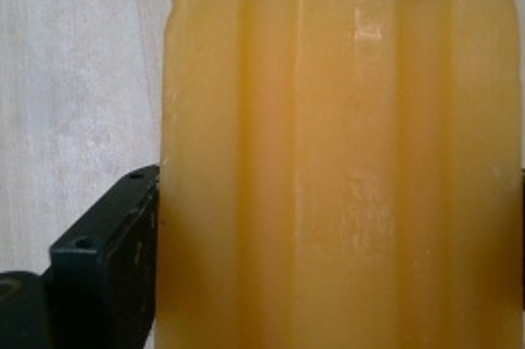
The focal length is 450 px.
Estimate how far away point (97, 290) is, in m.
0.06
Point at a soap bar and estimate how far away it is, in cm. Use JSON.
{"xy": [337, 294], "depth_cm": 7.5}
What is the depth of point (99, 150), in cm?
17.2
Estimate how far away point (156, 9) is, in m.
0.18
